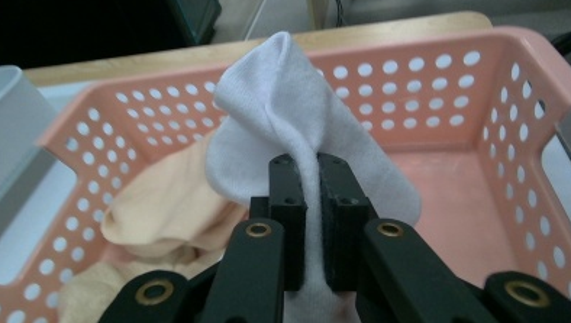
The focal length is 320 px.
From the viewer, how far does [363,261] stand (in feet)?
0.250

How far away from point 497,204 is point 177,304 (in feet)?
0.661

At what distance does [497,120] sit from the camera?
190 millimetres

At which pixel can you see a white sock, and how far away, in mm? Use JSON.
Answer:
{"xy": [293, 128], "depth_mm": 108}

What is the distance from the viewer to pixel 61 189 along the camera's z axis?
0.958 ft

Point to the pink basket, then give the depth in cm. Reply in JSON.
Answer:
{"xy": [439, 70], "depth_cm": 19.2}

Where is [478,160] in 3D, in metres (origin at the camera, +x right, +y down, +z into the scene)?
(0.132, -0.001, 0.215)

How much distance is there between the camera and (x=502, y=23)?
56.81 inches

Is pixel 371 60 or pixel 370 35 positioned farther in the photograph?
pixel 370 35

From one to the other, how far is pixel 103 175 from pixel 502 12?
6.100ft

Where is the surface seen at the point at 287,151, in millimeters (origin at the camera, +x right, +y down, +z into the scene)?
(1, -3, 107)

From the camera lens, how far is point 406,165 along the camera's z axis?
226 millimetres

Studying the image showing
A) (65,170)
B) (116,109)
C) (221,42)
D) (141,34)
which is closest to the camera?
(116,109)

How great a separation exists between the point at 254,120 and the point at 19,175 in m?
0.165

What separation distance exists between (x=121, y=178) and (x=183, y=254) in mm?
93

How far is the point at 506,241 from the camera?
178mm

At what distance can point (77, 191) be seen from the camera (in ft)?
0.706

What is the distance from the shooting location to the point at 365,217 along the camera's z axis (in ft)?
0.249

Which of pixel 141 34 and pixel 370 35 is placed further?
pixel 141 34
